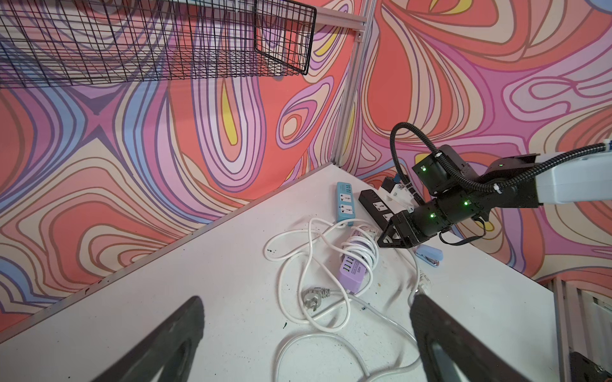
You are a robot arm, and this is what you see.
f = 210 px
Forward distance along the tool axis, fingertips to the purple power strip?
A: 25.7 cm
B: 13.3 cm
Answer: A
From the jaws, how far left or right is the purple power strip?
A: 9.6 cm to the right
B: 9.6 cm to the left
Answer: A
